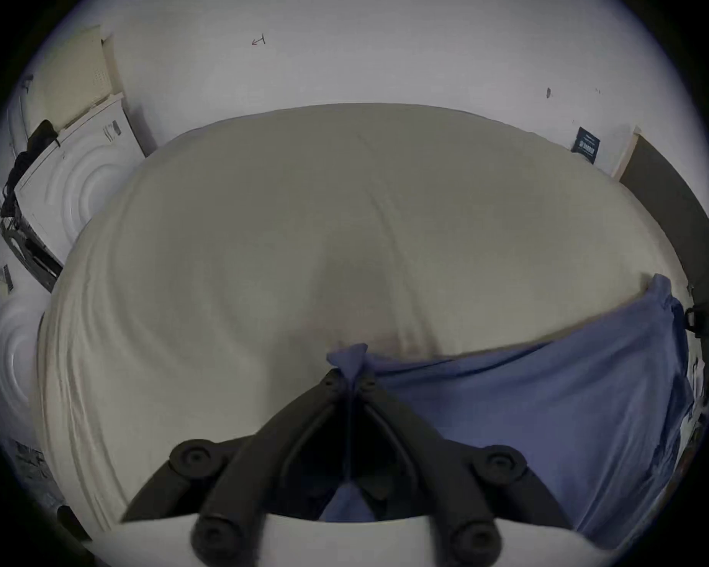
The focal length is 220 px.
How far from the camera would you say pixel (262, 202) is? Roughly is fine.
20 centimetres
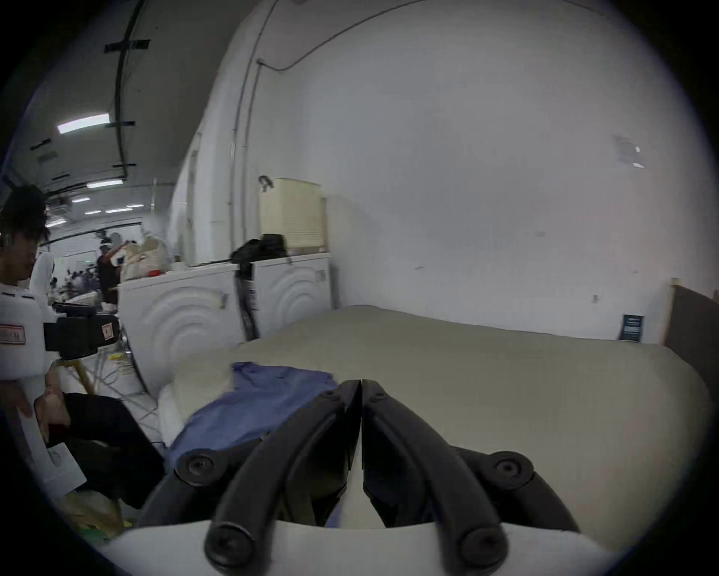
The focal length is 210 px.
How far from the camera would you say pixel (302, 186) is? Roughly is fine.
121 centimetres
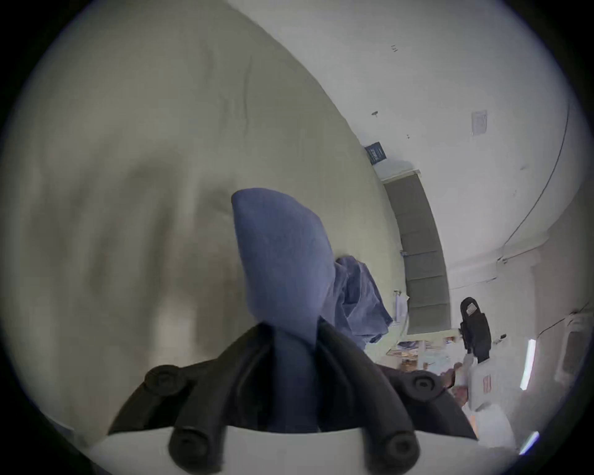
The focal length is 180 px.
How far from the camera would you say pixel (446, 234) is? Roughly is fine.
171 centimetres
